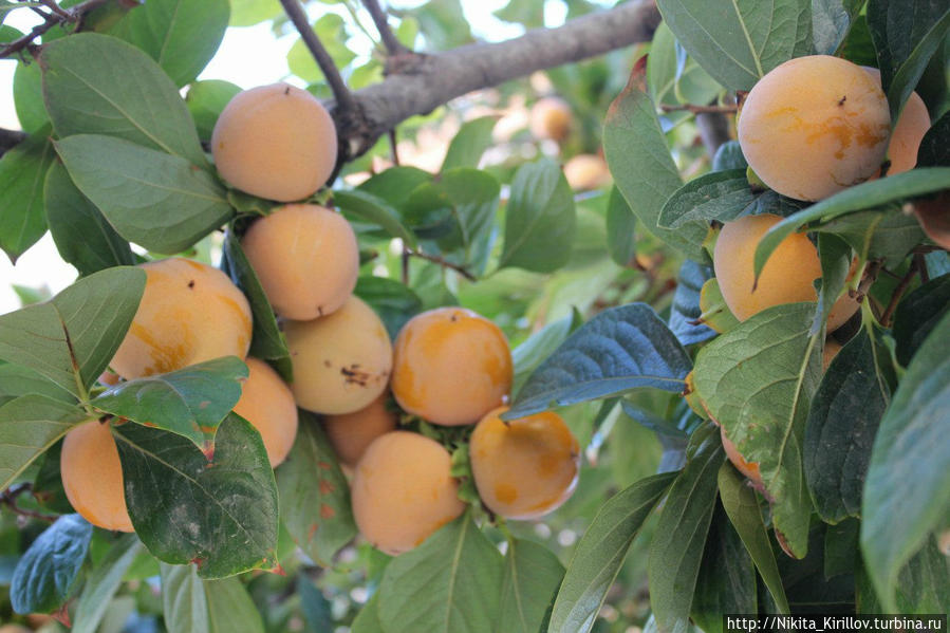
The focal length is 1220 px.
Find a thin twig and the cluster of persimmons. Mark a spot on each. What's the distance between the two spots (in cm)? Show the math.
Thin twig: pixel (441, 263), depth ≈ 79.3 cm
Cluster of persimmons: pixel (331, 354), depth ≈ 64.3 cm
Offset across the image ≈ 7.6 cm
Depth offset = 79.3 - 64.3 = 15.0 cm
Distance = sqrt(offset across the image^2 + depth offset^2) = sqrt(7.6^2 + 15.0^2) = 16.8 cm
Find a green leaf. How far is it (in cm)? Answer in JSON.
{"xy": [767, 403], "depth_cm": 49.3}
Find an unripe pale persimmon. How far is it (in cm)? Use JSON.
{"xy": [815, 127], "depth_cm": 47.6}
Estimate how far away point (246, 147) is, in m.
0.614
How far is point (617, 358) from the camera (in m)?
0.591
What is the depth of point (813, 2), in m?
0.522
